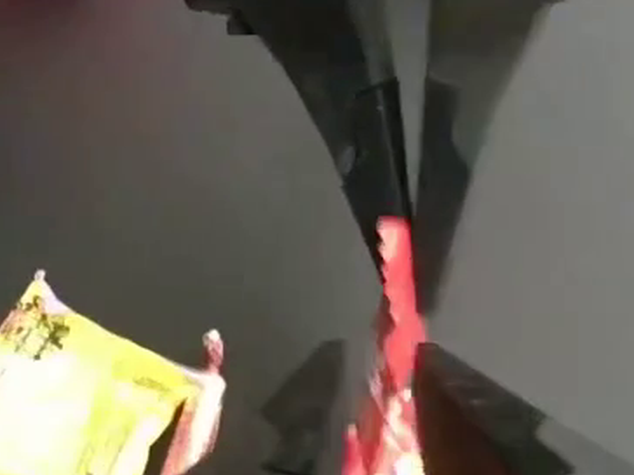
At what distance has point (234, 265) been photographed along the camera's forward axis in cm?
24.4

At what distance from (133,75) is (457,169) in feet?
0.74

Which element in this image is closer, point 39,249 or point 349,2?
point 349,2

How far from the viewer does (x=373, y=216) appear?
0.12 m

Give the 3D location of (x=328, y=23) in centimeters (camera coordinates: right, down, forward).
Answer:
(0.2, -3.7, 9.9)

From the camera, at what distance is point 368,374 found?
226 mm

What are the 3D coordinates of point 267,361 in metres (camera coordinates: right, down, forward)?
(-0.020, 0.049, 0.224)

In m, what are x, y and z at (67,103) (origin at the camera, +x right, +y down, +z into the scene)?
(-0.119, -0.063, 0.275)

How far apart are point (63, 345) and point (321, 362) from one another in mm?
143

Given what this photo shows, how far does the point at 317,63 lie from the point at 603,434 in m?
0.21

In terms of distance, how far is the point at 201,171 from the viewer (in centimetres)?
26.6

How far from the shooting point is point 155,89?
0.29 meters

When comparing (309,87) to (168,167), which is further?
(168,167)

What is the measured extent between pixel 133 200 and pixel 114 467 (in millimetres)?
115

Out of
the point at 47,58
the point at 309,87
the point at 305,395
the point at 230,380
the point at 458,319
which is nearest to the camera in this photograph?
the point at 305,395

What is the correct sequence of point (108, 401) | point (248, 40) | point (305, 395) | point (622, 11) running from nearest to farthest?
point (305, 395) → point (108, 401) → point (248, 40) → point (622, 11)

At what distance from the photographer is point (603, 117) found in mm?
326

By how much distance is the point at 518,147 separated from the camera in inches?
11.97

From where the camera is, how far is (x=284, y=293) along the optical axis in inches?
9.46

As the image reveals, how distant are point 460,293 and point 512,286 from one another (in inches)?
1.06

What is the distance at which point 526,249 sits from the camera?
10.65 inches

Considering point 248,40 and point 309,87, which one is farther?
point 248,40

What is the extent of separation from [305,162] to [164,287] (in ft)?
0.30
